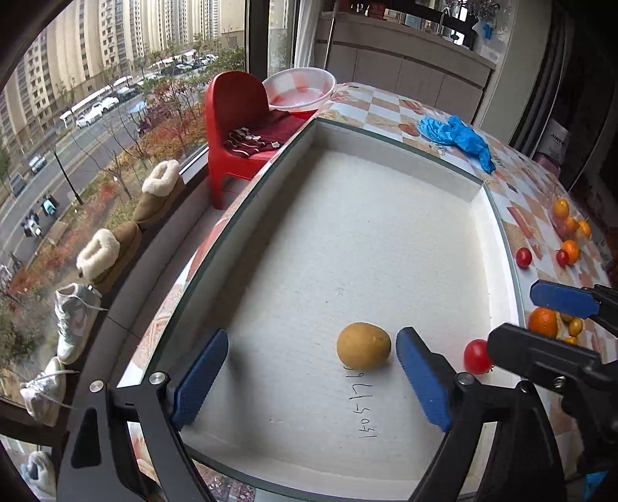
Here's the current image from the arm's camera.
How far off is point 501,174 from whoever took this picture?
1: 443 millimetres
2: 311 millimetres
2
How far off is point 332,250 from whoever took this picture?
1: 84 millimetres
2: 167 millimetres
3: 118 millimetres
4: 236 millimetres
2
How far off is point 406,116 from whoever took this picture?
1: 680 millimetres
2: 380 millimetres
2
How far off is point 326,261 from whoever took this picture?
1: 86 millimetres
2: 161 millimetres
2
How far off is point 245,310 from whoever took this picture?
1: 947 millimetres
2: 495 millimetres
3: 135 millimetres
4: 259 millimetres
3
How far off is point 495,238 from whoever took this picture?
1: 173 millimetres
2: 417 millimetres
3: 269 millimetres
4: 647 millimetres
1
distance from point 245,310 to point 215,326 (mm)?
20 millimetres
What depth would a depth sensor at the camera report for point 215,326?
1: 127 millimetres
2: 217 millimetres
1
